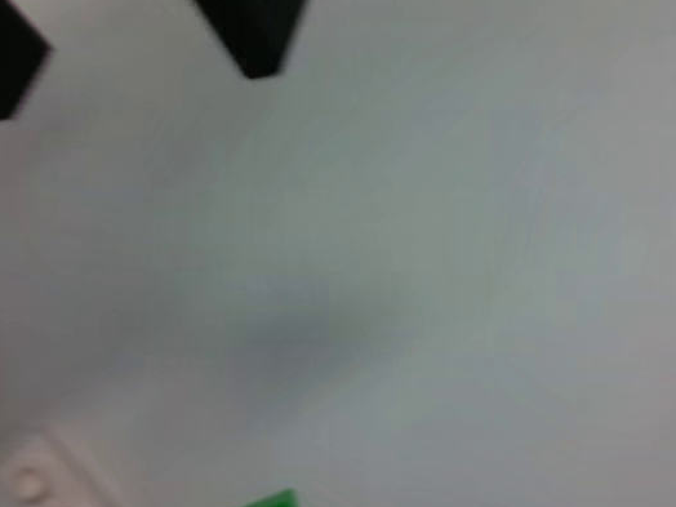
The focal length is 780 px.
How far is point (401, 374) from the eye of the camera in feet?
0.668

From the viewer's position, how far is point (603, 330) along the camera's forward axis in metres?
0.201

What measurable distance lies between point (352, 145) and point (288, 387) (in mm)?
66

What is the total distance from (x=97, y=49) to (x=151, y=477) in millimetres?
114

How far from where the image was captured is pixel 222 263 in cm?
20.6

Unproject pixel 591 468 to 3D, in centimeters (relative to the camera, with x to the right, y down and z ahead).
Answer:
(6.4, 5.4, 20.1)

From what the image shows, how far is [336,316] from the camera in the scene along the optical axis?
0.204m

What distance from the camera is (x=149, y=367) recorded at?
0.207 metres

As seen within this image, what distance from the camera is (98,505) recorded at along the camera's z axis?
0.650ft

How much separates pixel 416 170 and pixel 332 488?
8.5 cm

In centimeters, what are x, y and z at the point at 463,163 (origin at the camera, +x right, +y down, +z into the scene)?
(3.2, -2.3, 20.3)

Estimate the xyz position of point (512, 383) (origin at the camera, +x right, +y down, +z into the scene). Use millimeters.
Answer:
(45, 33, 202)

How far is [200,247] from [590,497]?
118 mm

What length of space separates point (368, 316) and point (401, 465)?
0.129ft

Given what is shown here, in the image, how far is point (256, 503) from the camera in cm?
20.3

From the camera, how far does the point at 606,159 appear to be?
0.658ft

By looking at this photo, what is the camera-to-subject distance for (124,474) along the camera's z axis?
207mm

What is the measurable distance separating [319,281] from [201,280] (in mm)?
31
